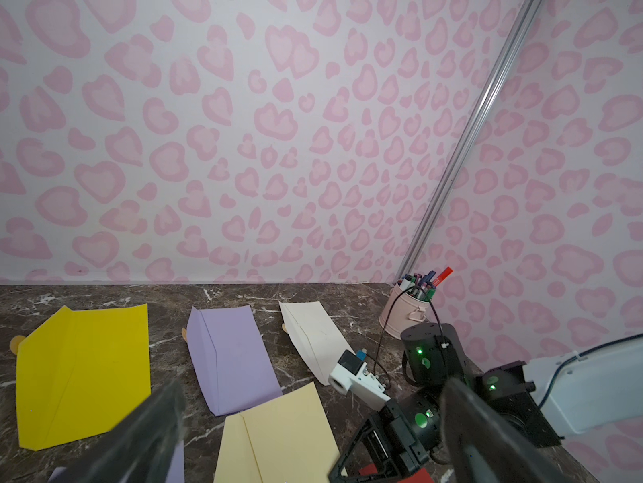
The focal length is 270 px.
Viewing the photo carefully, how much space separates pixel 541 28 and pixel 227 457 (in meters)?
1.09

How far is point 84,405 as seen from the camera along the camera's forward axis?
0.33 metres

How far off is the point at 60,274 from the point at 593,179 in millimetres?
1136

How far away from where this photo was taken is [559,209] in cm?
68.2

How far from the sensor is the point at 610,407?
10.41 inches

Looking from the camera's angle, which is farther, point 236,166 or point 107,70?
point 236,166

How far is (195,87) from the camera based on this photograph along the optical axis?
0.47 meters

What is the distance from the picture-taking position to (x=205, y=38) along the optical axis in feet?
1.48

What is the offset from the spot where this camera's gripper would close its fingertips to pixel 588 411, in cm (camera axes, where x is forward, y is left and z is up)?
(17.8, -26.3, -10.4)

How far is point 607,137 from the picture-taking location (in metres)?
0.62

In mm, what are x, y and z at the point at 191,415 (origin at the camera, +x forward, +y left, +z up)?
(369, 182, -227)

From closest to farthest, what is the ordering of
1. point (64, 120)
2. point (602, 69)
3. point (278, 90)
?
point (64, 120), point (278, 90), point (602, 69)

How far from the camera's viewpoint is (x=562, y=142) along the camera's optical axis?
68.1cm

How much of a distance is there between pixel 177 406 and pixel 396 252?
0.93 meters

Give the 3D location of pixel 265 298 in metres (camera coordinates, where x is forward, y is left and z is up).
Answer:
(0.643, 0.136, -0.129)

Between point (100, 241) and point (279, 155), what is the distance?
1.281 ft

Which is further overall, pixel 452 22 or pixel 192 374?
pixel 452 22

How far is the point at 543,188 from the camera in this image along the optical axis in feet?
2.32

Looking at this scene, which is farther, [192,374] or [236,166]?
[236,166]

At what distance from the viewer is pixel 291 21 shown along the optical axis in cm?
50.7

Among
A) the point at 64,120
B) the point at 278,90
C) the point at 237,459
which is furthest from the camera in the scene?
the point at 278,90

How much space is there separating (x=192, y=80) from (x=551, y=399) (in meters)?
0.65

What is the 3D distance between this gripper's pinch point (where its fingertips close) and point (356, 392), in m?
0.32

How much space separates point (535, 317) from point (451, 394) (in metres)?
0.80

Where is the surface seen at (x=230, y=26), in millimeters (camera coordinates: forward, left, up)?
(463, 160, 349)

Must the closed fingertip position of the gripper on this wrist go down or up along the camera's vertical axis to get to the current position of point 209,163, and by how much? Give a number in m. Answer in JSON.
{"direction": "up", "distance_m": 0.199}

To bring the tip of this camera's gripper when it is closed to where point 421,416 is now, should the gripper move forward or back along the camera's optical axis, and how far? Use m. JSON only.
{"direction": "forward", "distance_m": 0.241}
